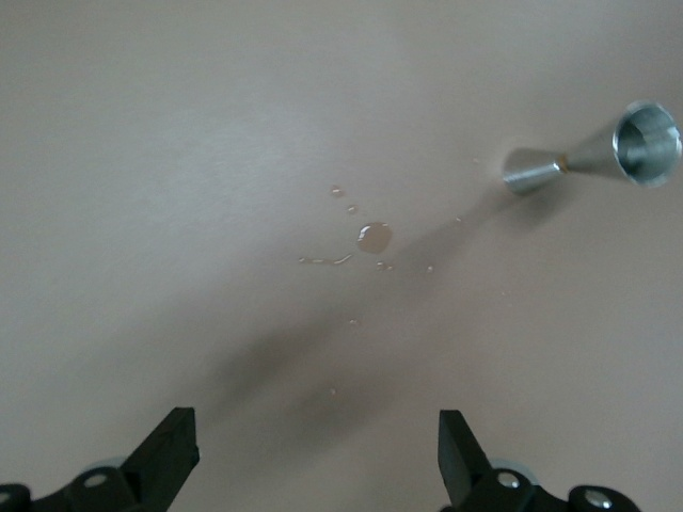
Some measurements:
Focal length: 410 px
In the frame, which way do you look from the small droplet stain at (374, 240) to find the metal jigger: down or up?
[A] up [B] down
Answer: A
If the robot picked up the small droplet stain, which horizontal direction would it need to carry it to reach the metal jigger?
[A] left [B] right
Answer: B
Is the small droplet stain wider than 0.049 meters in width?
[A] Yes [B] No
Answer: B
